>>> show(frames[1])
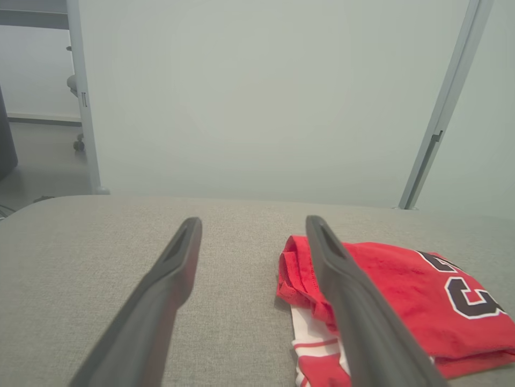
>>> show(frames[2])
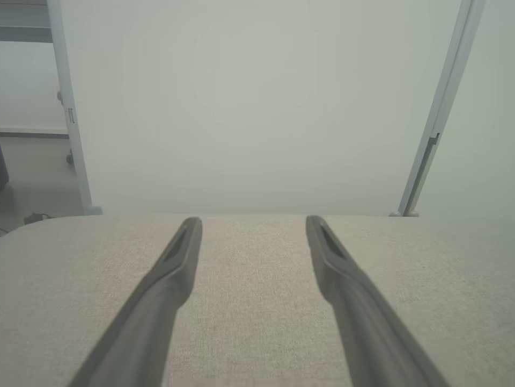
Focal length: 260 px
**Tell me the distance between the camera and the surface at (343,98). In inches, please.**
28

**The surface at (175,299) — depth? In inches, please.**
3

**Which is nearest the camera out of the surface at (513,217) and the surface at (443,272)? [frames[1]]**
surface at (443,272)

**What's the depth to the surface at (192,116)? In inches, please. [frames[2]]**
27

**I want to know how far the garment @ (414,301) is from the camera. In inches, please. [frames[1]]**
10

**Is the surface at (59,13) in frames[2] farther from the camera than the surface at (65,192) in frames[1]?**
No

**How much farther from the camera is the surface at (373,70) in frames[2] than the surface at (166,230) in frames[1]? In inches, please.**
13

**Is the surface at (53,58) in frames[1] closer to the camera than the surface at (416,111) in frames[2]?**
No

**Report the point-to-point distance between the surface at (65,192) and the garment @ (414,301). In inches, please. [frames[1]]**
65

